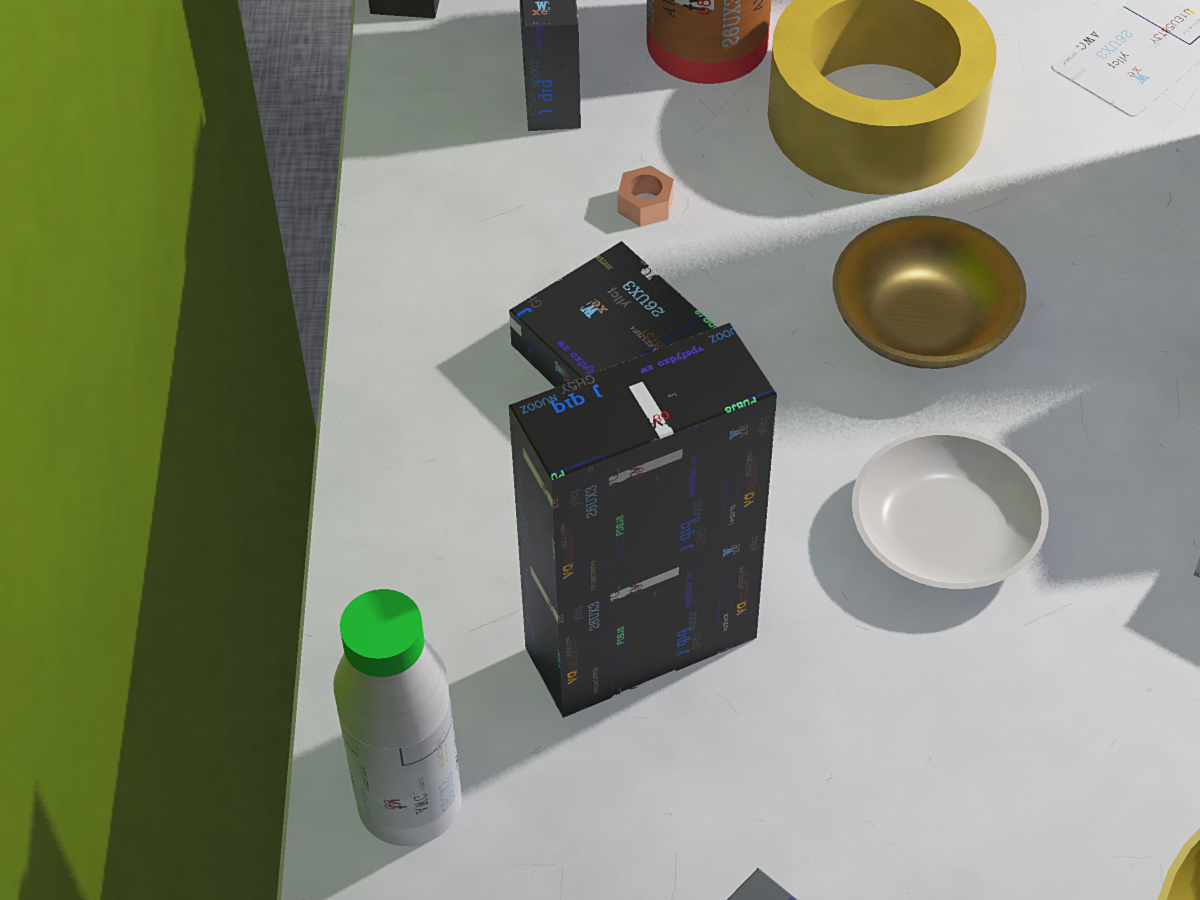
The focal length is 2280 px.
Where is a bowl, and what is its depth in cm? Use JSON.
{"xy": [950, 509], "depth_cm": 101.6}
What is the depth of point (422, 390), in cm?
106.5
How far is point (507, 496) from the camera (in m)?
1.028
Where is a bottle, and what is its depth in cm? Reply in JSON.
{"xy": [396, 721], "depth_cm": 84.7}
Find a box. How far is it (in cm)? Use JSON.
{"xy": [551, 63], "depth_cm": 112.9}
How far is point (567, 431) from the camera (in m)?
0.834
